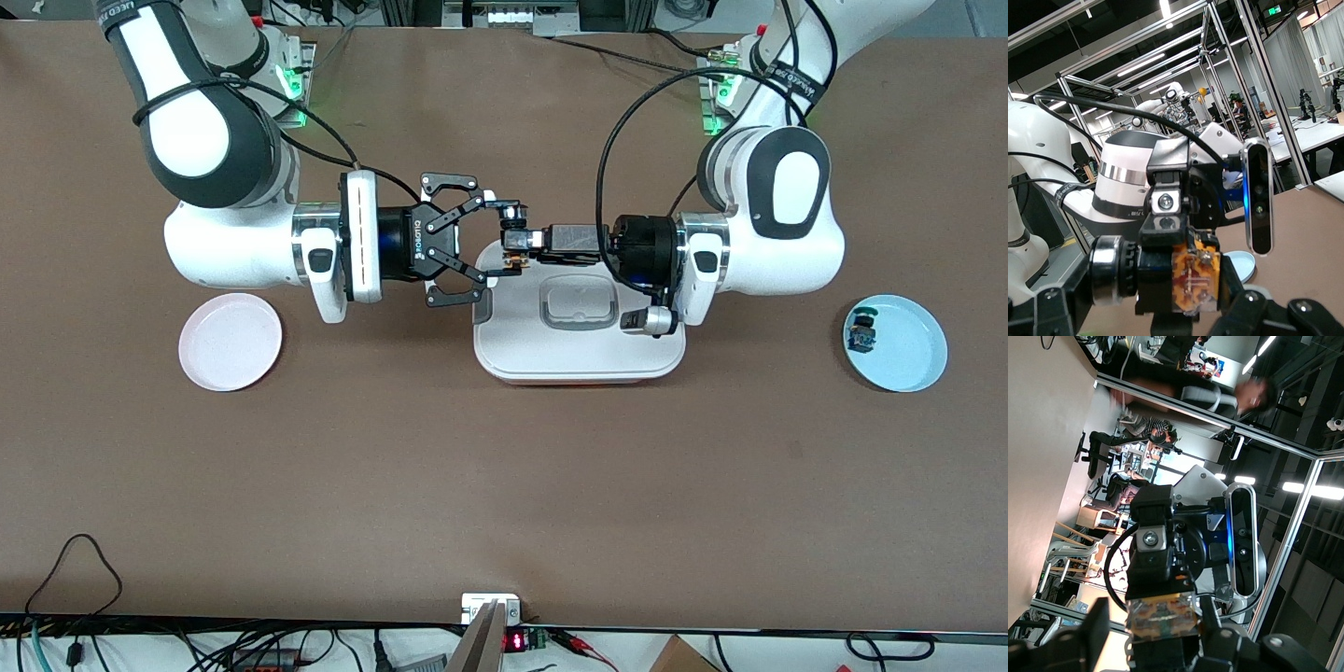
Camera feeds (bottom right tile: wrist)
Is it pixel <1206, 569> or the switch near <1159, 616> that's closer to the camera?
The switch near <1159, 616>.
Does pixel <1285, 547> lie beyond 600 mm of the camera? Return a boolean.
True
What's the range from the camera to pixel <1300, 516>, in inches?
54.3 in.
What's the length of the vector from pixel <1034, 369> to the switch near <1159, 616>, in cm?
88.0 cm.
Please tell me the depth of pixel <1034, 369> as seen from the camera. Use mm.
789 mm.
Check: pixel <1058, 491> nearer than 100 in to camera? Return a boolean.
True
